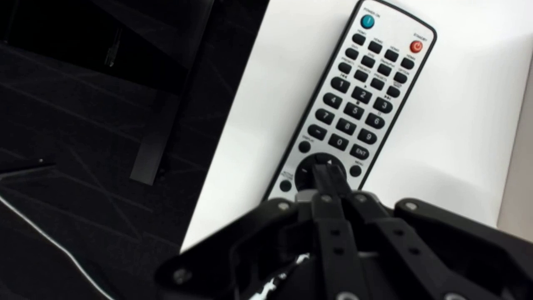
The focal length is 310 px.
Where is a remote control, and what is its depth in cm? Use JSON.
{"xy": [385, 44], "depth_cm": 18.0}
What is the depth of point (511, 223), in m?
0.203
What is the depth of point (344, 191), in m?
0.137
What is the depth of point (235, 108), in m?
0.198
